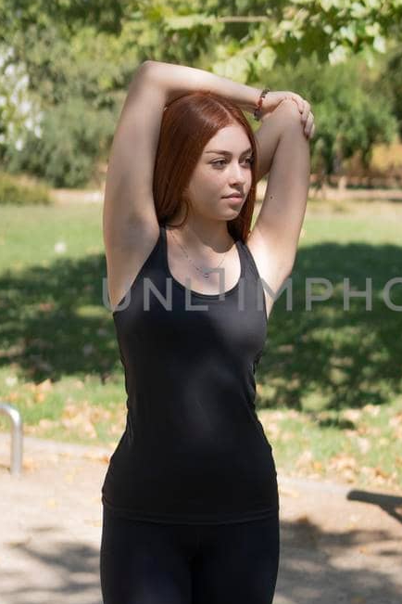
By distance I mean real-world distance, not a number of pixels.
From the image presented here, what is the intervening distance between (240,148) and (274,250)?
0.31m

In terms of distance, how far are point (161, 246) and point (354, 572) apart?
12.2 feet

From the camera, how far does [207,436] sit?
3.05 metres

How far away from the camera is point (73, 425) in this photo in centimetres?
961

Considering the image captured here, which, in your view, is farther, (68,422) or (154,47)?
(154,47)

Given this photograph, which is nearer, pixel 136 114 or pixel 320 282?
pixel 136 114

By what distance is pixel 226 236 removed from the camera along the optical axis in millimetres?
3223

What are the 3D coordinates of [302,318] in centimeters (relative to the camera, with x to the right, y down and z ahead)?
(111, 18, 1529)

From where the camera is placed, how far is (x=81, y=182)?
4169 centimetres

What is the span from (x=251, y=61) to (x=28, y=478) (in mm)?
2998

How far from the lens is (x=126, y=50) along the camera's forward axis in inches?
1713

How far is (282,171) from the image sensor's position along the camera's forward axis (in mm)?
3297

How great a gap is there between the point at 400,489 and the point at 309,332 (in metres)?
6.27

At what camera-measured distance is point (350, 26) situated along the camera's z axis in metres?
8.63

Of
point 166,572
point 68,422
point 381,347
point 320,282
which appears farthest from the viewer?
point 320,282

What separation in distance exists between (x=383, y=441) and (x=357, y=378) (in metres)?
2.38

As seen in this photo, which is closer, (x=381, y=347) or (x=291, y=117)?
(x=291, y=117)

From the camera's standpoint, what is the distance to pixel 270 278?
10.7ft

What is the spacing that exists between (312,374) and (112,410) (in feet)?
7.47

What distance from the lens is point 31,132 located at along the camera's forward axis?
4081cm

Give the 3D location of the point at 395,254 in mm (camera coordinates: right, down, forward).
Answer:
(3116, -756, 22192)

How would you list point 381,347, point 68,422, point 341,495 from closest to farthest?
1. point 341,495
2. point 68,422
3. point 381,347

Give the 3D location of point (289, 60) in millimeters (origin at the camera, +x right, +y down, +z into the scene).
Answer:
(592, -1614, 9335)
